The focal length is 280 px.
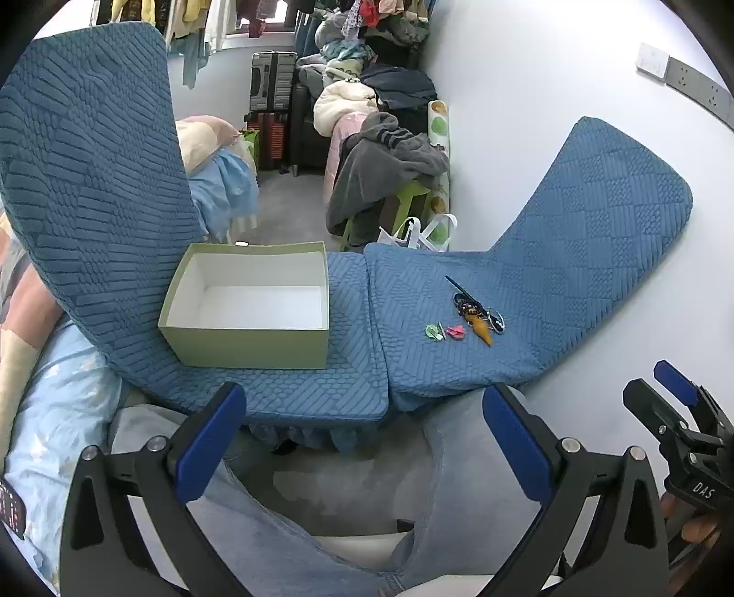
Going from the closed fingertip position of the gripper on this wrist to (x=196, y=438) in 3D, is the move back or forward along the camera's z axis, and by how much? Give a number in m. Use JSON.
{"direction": "back", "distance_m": 0.059}

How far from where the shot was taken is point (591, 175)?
403 millimetres

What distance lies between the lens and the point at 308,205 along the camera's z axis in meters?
1.487

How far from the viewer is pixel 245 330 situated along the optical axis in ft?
1.076

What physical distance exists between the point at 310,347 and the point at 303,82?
1641 mm

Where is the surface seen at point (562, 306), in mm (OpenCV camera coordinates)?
(420, 6, 490)

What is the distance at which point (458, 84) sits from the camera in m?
0.929

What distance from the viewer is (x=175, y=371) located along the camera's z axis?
13.84 inches

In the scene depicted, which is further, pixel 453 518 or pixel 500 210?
pixel 500 210

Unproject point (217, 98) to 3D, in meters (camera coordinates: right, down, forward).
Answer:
(-1.179, -1.646, 1.585)

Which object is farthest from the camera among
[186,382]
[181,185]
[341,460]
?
[341,460]

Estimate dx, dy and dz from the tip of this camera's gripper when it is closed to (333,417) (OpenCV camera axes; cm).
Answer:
(-4.4, 13.1, 25.7)

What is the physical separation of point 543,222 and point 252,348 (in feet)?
2.144

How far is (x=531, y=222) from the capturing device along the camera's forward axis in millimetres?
584

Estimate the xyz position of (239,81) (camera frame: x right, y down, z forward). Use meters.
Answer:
(-0.972, -1.731, 1.531)

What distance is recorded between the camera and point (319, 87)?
125.0 cm

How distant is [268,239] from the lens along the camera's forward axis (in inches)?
49.50

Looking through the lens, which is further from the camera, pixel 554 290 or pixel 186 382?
pixel 554 290

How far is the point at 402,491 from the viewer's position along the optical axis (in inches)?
26.37

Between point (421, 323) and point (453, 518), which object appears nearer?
point (453, 518)

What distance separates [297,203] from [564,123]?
135.2 centimetres

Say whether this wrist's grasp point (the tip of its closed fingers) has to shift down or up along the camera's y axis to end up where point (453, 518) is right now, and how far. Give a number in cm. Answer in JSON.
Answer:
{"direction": "down", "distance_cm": 22.5}

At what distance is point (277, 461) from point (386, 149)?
1.048m

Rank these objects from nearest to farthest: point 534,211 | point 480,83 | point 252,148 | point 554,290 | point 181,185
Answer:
point 181,185, point 554,290, point 534,211, point 480,83, point 252,148

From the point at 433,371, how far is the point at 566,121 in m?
0.710

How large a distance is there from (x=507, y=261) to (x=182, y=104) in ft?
8.424

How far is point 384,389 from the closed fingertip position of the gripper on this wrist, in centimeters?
31.2
